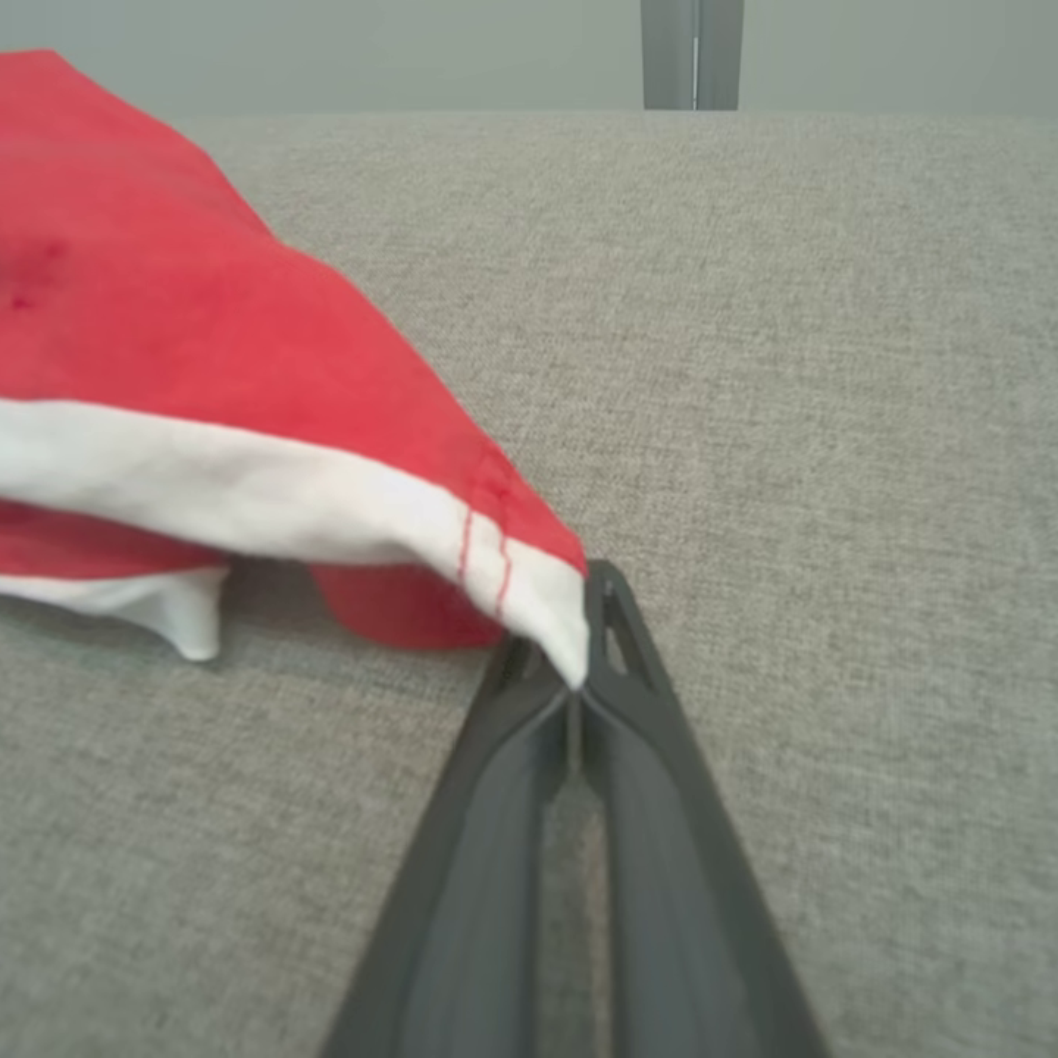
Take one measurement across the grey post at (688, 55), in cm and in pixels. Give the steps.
Physical span ≈ 6.6 cm
Edges: (642, 55), (739, 55)
Span in pixels = 739 - 642 = 97 px
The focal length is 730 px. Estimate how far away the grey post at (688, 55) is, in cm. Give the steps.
Depth = focal length · physical span / span in pixels = 730 · 6.6 / 97 = 49.7 cm
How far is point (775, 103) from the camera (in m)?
0.50
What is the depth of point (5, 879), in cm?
9.3
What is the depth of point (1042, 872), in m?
0.08
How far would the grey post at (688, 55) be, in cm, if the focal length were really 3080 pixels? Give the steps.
Depth = focal length · physical span / span in pixels = 3080 · 6.6 / 97 = 209.6 cm
